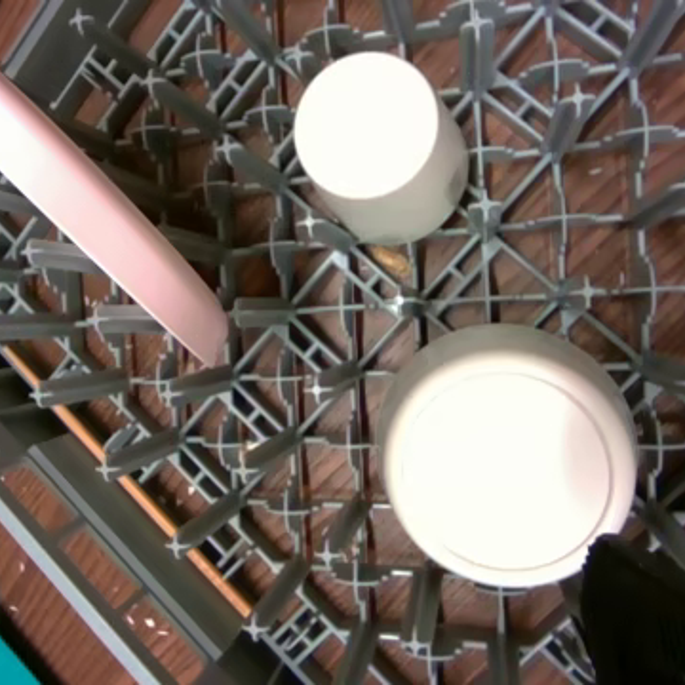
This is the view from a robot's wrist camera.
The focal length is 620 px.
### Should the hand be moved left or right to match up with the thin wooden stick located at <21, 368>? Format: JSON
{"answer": "left"}

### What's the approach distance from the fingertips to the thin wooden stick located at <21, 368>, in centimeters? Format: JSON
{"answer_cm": 29.1}

